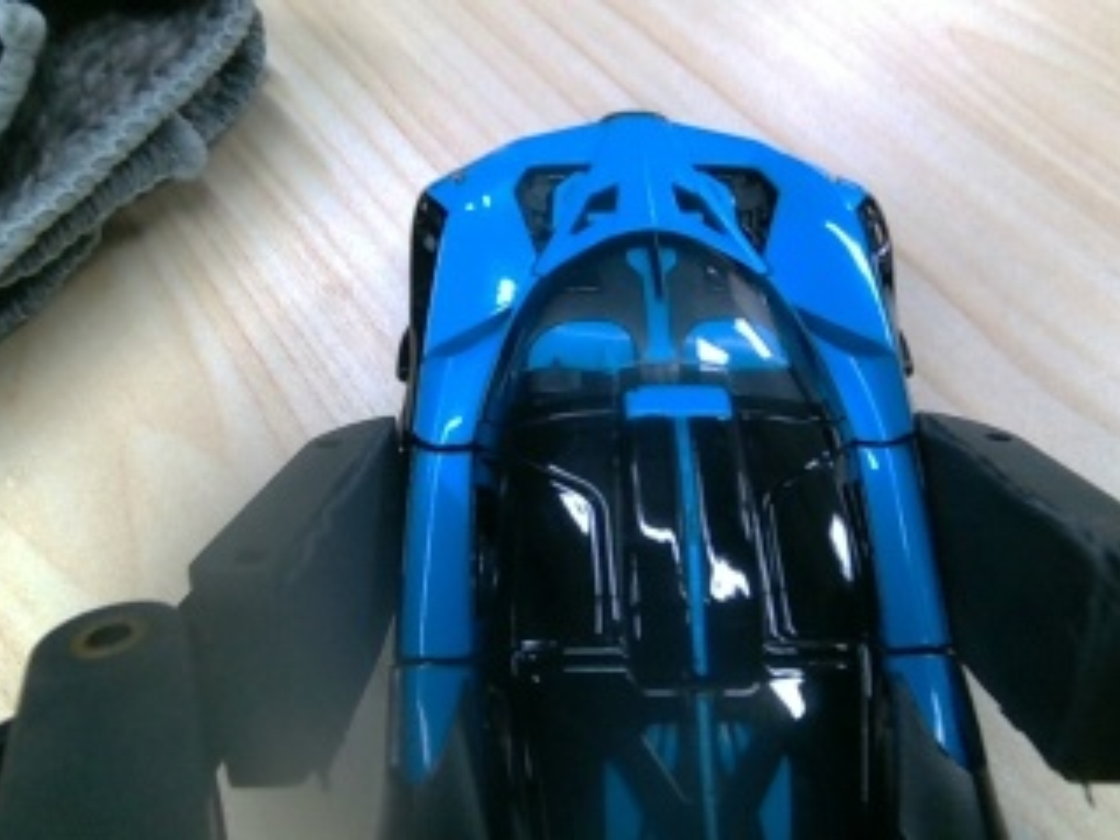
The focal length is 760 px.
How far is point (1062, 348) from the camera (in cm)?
12.5
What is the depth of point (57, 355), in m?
0.12
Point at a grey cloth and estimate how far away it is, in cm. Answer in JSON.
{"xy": [138, 89], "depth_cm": 12.2}
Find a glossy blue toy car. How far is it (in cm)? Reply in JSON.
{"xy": [677, 670], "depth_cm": 6.4}
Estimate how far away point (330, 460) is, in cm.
7.9
